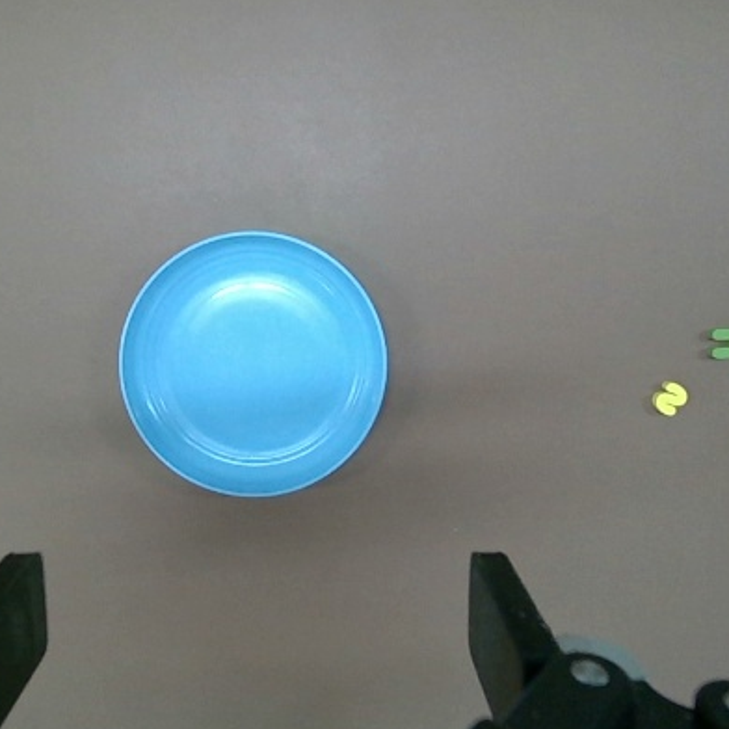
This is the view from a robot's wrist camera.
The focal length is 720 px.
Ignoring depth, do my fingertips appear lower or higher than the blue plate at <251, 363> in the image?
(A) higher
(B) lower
(B)
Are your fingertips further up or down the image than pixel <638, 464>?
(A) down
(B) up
(A)
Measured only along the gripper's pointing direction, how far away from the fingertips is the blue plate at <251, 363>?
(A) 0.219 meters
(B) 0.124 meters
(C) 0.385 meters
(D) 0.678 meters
(C)
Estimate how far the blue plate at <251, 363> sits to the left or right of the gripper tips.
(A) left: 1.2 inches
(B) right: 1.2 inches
(A)
